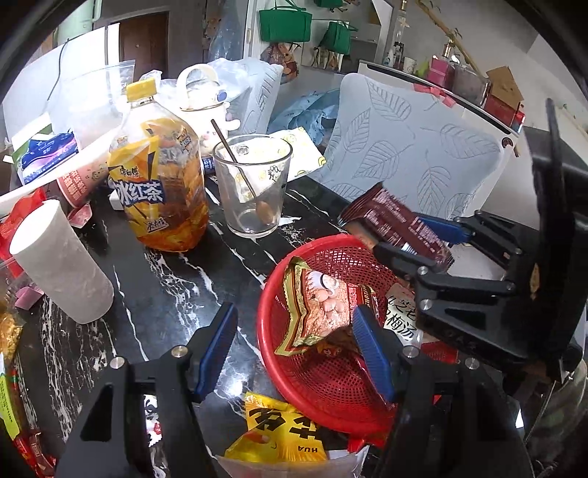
- Can you tell how much farther the camera is from the surface at (473, 183) than from the surface at (114, 363) in cm? Tell me briefly.
- Just about 31.9 centimetres.
- Measure the surface at (372, 431) to the surface at (324, 278), straight line. I need it in cm. Tell me briefly.
- approx 11.8 centimetres
- Estimate depth: the surface at (324, 430). I need it in cm. Tell me briefly.
- 12.7 centimetres.
- What's the depth of the surface at (186, 138) in this frame in cm? Tell me briefly.
- Estimated at 17.7 centimetres.
- In this picture, how far from the camera is the surface at (372, 431) in cm? Tell me briefly.
- Around 10.5 centimetres.
- In this picture, how far from the camera is the surface at (222, 309) in cm? Tell me briefly.
- About 10.6 centimetres.
